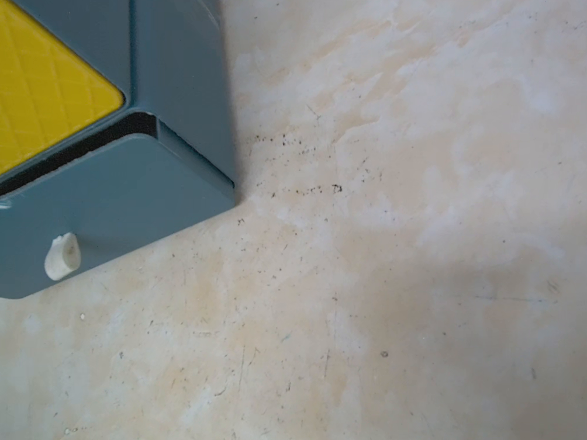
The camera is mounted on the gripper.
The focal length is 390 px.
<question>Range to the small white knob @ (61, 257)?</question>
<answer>Roughly 8.7 inches</answer>
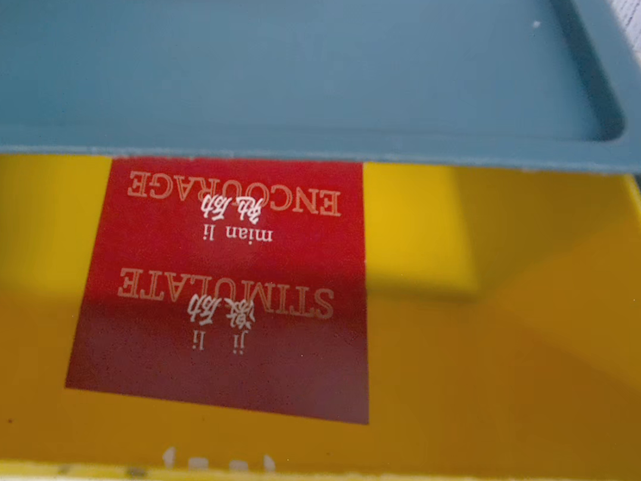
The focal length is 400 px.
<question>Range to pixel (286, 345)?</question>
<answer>Roughly 5.0 inches</answer>
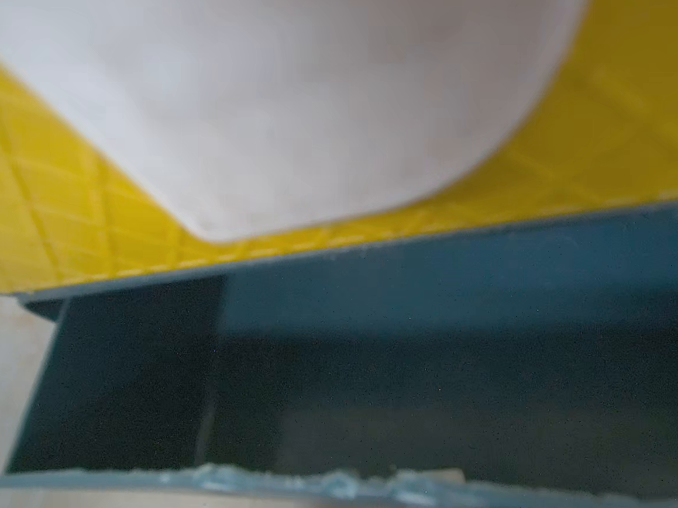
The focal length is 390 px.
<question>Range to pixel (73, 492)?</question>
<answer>Roughly 6.1 inches</answer>
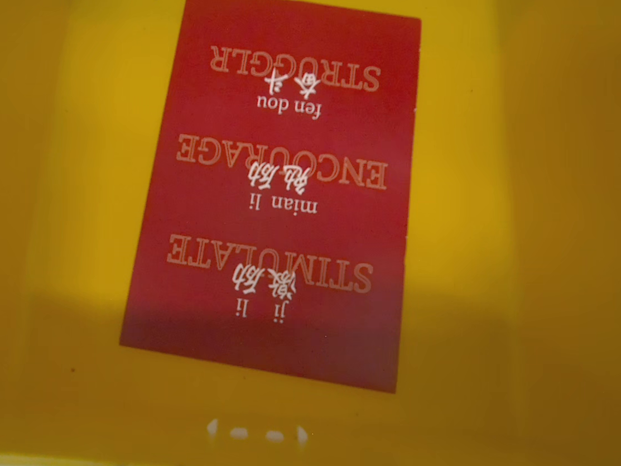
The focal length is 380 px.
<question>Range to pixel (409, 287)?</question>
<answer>Roughly 5.1 inches</answer>
